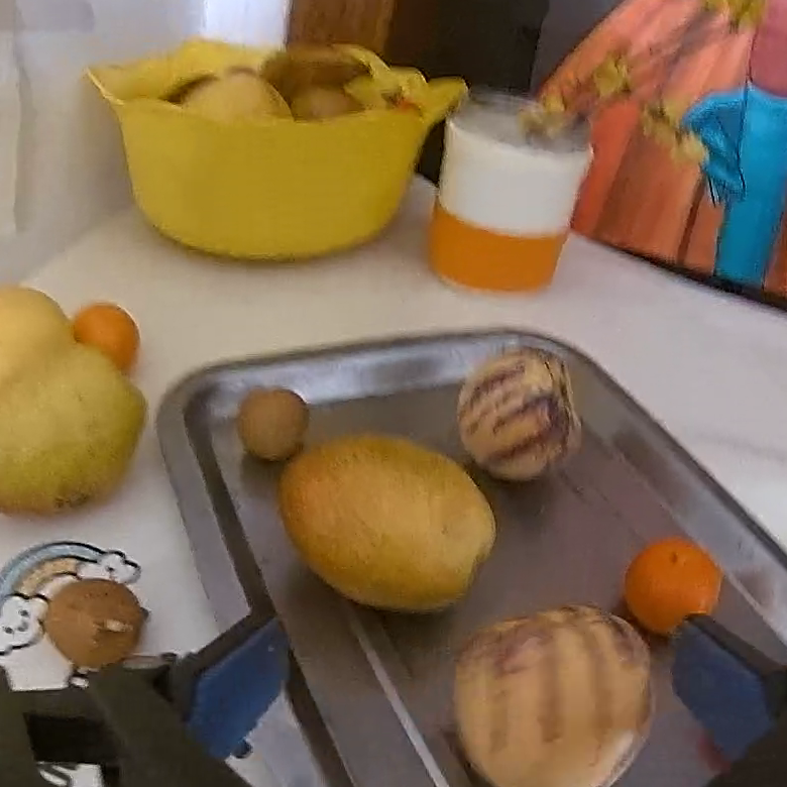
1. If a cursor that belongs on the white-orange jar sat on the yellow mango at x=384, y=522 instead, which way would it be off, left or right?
left
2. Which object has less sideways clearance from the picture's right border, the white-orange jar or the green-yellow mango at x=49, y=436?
the white-orange jar
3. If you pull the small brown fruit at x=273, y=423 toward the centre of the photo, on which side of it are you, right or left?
right
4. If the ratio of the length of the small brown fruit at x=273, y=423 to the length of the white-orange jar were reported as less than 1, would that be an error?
no
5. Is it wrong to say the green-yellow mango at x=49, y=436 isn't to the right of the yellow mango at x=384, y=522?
no
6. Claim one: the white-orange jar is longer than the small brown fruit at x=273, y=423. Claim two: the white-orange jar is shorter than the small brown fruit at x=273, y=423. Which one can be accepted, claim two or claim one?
claim one
